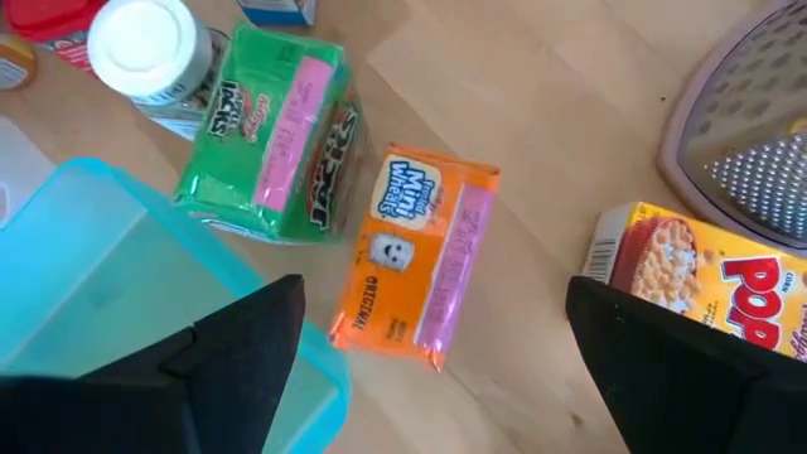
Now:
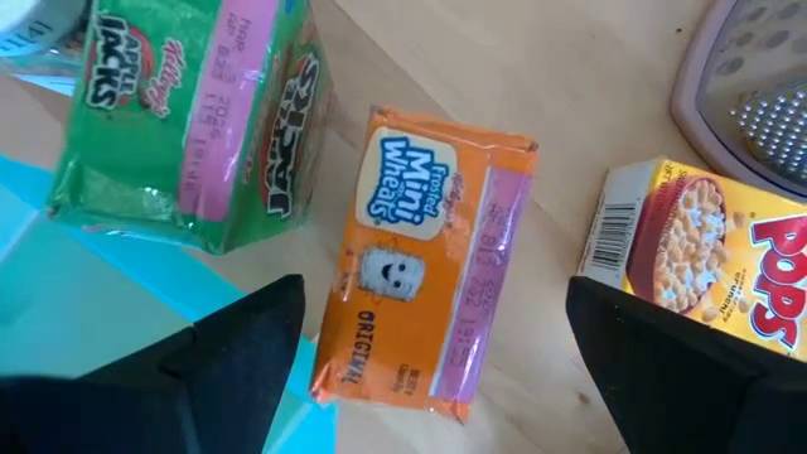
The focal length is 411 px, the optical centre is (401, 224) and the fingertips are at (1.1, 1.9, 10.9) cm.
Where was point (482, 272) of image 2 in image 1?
[455, 256]
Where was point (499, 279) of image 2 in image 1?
[468, 262]
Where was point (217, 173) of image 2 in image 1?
[281, 179]
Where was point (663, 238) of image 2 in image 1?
[639, 268]
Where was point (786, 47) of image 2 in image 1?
[743, 113]
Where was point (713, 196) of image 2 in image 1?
[684, 234]
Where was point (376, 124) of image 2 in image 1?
[388, 152]
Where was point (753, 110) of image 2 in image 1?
[720, 165]
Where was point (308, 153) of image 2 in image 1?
[344, 182]
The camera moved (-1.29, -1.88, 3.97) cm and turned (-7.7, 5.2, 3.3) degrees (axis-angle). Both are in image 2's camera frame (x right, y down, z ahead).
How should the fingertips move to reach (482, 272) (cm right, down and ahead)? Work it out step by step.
Same point in image 1: (455, 256)
Lens distortion: small
Corrected for the turn = (455, 256) rotated by (7.7, -5.2, -3.3) degrees = (417, 199)
Shift in y = 199 - 272 = -73 px
Pixels from centre = 199 - 224 = -25 px
Depth = (focal length × move down - pixels from centre × move ahead) / shift = (411 × (-1.88) - (-25) × 3.97) / (-73) = (-772.68 - (-99.25)) / (-73) = -673.43 / (-73) = 9.2 cm
Right of the camera = (x - centre x) × depth / focal length = (482 - 401) × 9.2 / 411 = 1.8 cm
Down from the camera = (y - centre y) × depth / focal length = (272 - 224) × 9.2 / 411 = 1.1 cm
Offset = (right, down, depth) - fingertips = (1.8, 1.1, 9.2) - (1.1, 1.9, 10.9) = (0.7, -0.8, -1.7) cm
Would closing now pinch that exact spot? maybe
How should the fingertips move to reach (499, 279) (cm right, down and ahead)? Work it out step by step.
Same point in image 1: (468, 262)
Lens distortion: small
Corrected for the turn = (468, 262) rotated by (7.7, -5.2, -3.3) degrees = (430, 204)
Shift in y = 204 - 279 = -75 px
Pixels from centre = 204 - 224 = -20 px
Depth = (focal length × move down - pixels from centre × move ahead) / shift = (411 × (-1.88) - (-20) × 3.97) / (-75) = (-772.68 - (-79.4)) / (-75) = -693.28 / (-75) = 9.2 cm
Right of the camera = (x - centre x) × depth / focal length = (499 - 401) × 9.2 / 411 = 2.2 cm
Down from the camera = (y - centre y) × depth / focal length = (279 - 224) × 9.2 / 411 = 1.2 cm
Offset = (right, down, depth) - fingertips = (2.2, 1.2, 9.2) - (1.1, 1.9, 10.9) = (1.1, -0.7, -1.7) cm
Would closing now pinch that exact spot? maybe
